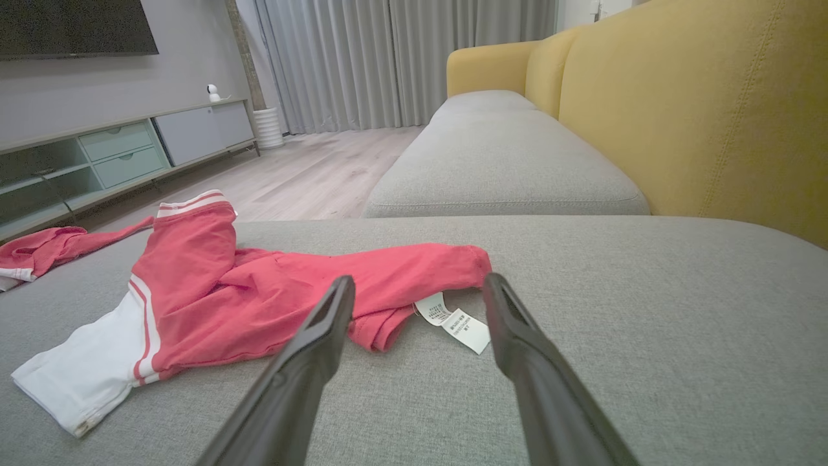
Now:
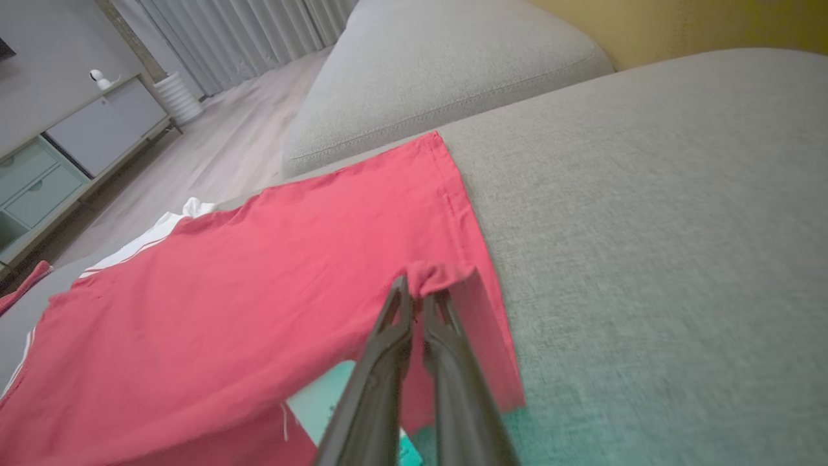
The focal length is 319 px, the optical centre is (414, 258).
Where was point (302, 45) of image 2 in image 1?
[384, 120]
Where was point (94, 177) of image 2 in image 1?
[175, 166]
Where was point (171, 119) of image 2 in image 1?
[255, 142]
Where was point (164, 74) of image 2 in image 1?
[264, 106]
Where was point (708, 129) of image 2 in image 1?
[710, 267]
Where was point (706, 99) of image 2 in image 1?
[714, 249]
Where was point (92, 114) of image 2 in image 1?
[196, 117]
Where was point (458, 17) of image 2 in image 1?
[532, 140]
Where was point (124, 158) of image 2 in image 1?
[205, 160]
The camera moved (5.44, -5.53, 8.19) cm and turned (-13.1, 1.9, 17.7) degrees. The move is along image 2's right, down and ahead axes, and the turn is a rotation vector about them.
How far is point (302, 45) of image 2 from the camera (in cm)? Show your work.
In image 1: (384, 120)
Lens distortion: small
Corrected for the turn = (384, 120) rotated by (13.1, -1.9, -17.7) degrees = (310, 43)
Shift in x = 310 - 302 = 8 px, too small to triangulate
Estimated depth: about 311.6 cm
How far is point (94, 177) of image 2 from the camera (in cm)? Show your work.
In image 1: (175, 166)
Lens distortion: too large to triangulate
Estimated depth: about 182.6 cm
